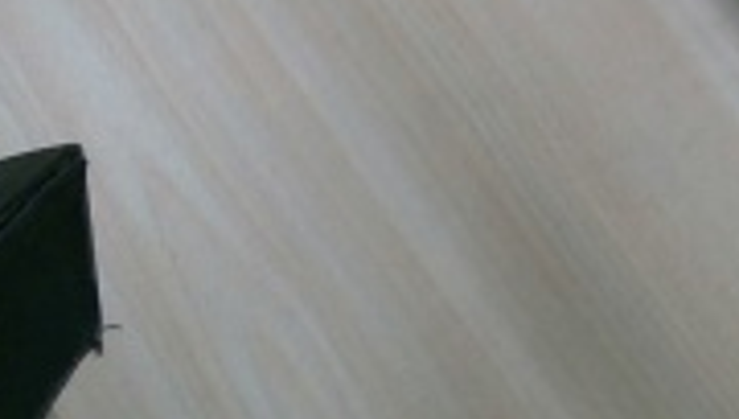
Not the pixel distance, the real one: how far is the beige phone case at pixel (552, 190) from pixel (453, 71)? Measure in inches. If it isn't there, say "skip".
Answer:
skip
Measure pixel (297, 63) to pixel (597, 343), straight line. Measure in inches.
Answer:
3.9 in.
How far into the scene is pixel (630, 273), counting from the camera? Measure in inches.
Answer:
8.2 in.
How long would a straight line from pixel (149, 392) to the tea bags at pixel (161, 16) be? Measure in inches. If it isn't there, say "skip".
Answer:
skip
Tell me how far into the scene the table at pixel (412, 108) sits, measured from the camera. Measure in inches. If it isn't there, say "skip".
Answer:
8.5 in.
